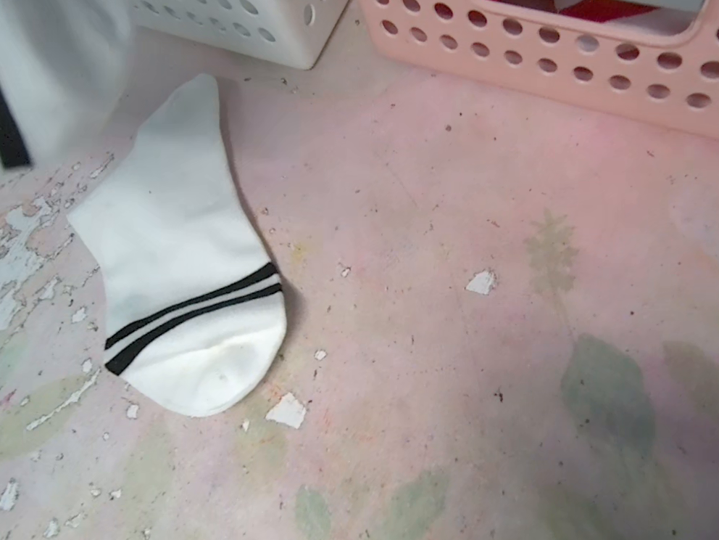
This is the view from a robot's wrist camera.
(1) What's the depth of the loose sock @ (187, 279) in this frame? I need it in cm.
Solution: ~22.9cm
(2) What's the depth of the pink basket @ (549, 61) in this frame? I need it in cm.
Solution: ~20.7cm
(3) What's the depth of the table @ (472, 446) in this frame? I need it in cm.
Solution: ~18.8cm
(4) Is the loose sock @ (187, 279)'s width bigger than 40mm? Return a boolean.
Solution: true
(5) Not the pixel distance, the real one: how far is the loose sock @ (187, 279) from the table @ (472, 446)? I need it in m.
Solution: ~0.149m
